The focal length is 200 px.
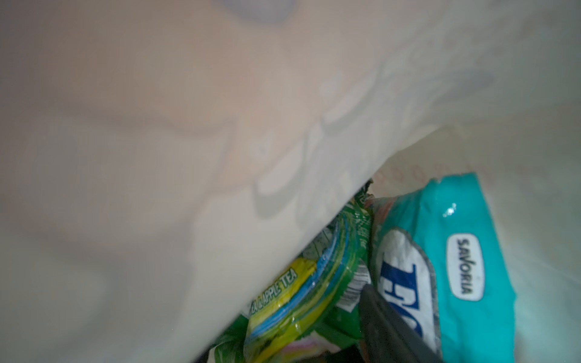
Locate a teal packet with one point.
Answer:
[465, 239]

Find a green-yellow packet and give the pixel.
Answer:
(283, 301)

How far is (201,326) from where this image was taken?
0.08m

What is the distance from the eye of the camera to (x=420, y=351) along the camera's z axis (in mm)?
60

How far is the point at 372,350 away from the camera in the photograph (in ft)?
0.27

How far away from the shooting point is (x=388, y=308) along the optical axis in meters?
0.08

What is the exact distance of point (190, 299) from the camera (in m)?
0.09

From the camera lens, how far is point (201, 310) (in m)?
0.08

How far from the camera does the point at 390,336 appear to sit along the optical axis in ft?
0.22

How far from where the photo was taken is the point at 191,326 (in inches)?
2.74
